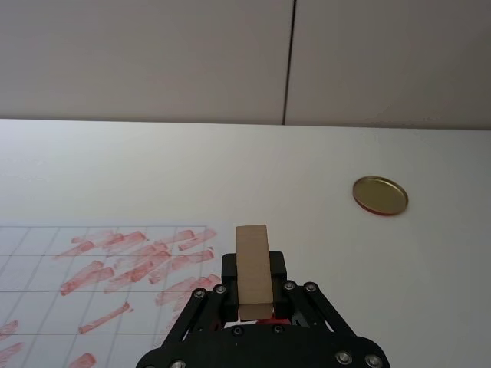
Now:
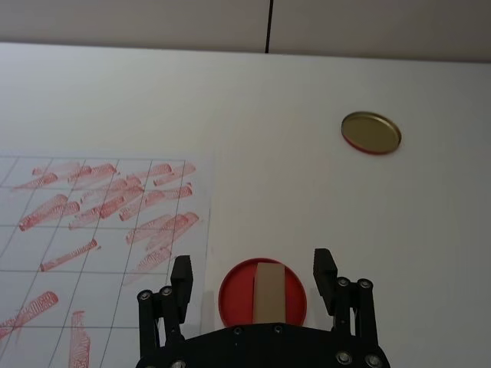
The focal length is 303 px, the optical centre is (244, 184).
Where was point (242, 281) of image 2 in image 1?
hidden
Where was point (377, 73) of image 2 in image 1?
[381, 139]
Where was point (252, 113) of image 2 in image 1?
[268, 180]
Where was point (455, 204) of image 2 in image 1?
[467, 262]
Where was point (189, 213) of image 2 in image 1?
[211, 275]
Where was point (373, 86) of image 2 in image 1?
[378, 150]
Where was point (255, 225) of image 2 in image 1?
hidden
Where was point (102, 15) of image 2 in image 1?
[136, 100]
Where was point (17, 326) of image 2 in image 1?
out of view
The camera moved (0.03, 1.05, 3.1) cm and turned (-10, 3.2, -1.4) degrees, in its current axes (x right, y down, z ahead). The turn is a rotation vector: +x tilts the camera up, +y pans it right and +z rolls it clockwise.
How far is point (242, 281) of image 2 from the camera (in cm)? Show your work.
Match in image 1: hidden, so can't triangulate
Depth by eye: about 23.0 cm
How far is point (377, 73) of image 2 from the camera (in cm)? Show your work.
Match in image 1: (381, 139)
Lens distortion: small
With the camera's turn undone = (381, 139) rotated by (10, -3.2, 1.4) degrees = (368, 88)
Shift in y = 88 - 73 = 15 px
Pixels from centre = 88 - 184 = -96 px
Depth = (focal length * move down - pixels from centre * move ahead) / shift = (303 * 1.05 - (-96) * 3.1) / 15 = (318.15 - (-297.6)) / 15 = 615.75 / 15 = 41.0 cm
